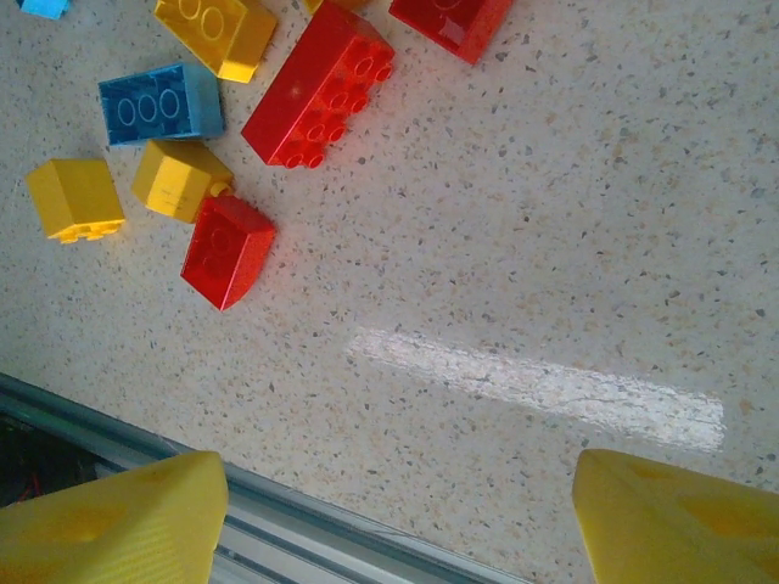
Suppose the arm on whichever side of the frame is closer handles the small red lego @ (x=227, y=250). Is that the right-side arm?
no
With y measured upward from the image's bottom edge, which of the long red lego @ (x=319, y=83) or the small red lego @ (x=227, y=250) comes first when sorting by y ascending?
the small red lego
